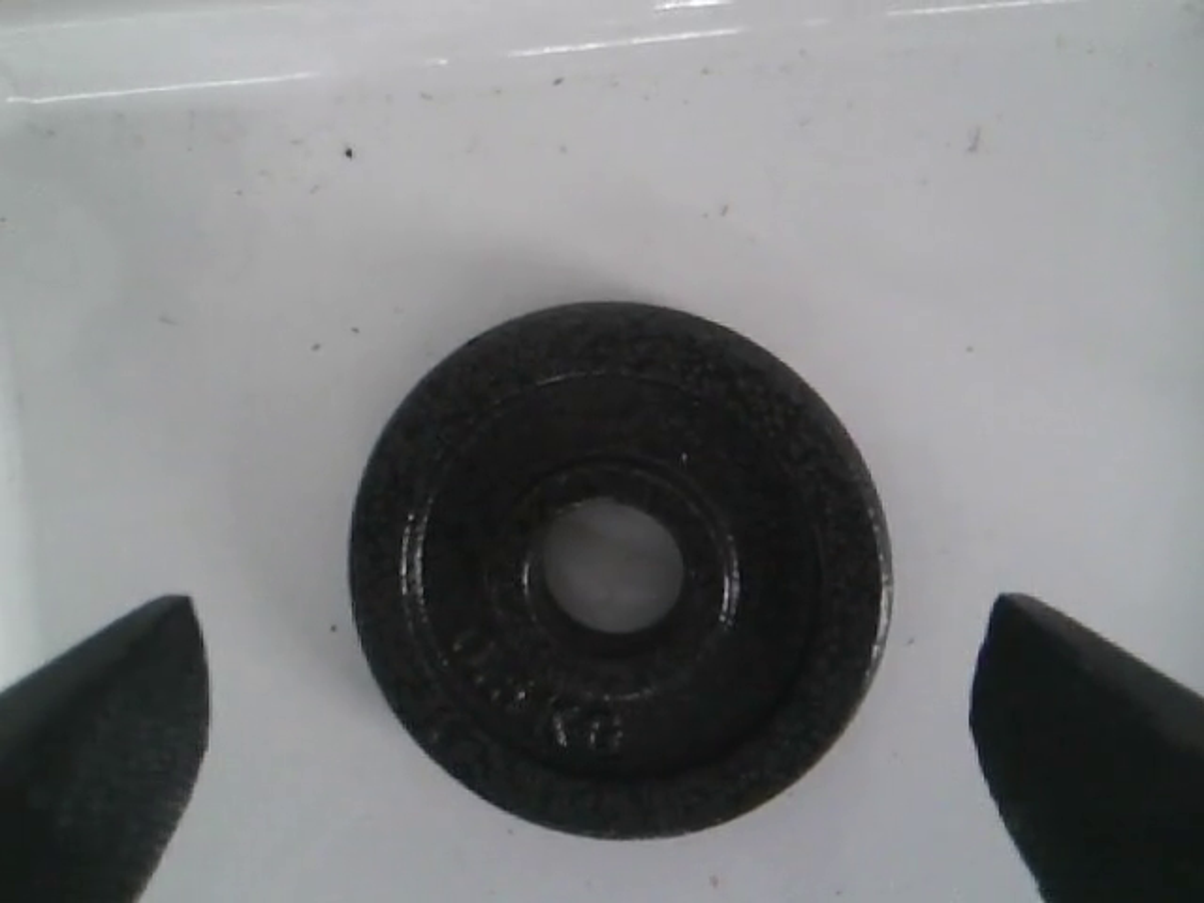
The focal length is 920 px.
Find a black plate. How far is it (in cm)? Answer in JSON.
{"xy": [619, 567], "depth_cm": 17.0}
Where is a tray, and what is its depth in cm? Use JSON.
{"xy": [941, 189], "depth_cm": 15.8}
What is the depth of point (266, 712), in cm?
18.3
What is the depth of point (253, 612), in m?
0.18
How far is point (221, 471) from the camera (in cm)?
18.0
